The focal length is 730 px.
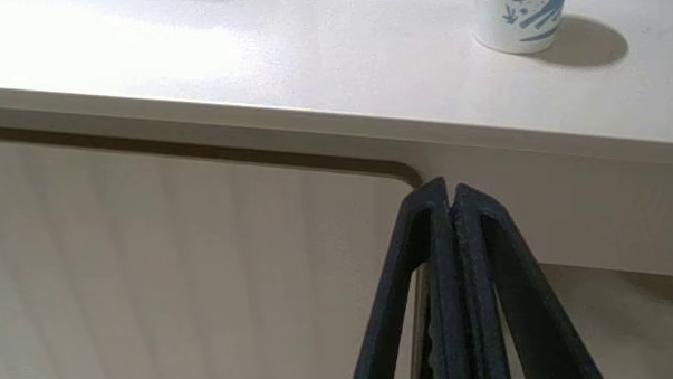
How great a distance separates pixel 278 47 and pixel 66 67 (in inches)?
4.99

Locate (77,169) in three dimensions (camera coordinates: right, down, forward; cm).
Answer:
(-15.6, -1.2, 45.6)

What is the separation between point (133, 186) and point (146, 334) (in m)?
0.14

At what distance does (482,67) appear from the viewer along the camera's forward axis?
0.44m

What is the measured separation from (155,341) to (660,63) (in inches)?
15.89

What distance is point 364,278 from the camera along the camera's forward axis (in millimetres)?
471

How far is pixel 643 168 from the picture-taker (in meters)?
0.39

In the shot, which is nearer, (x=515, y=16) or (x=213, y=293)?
(x=515, y=16)

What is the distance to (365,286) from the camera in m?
0.47

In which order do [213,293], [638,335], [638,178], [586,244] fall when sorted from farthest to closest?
[638,335] → [213,293] → [586,244] → [638,178]

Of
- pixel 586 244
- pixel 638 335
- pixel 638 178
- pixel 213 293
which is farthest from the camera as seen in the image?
pixel 638 335

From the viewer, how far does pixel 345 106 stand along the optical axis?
0.41 metres

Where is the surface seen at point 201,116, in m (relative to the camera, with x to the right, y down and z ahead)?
(-0.075, -0.041, 0.421)

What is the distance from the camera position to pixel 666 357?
663 mm

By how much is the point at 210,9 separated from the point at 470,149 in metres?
0.22

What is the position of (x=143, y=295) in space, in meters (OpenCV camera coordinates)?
(-0.136, 0.075, 0.522)

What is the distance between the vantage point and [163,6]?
1.701ft

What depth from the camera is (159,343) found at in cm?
55.3

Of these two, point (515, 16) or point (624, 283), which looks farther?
point (624, 283)

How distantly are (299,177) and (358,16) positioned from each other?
0.14m

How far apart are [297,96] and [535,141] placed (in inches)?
5.32

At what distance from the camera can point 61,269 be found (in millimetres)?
519

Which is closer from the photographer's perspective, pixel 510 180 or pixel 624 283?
pixel 510 180
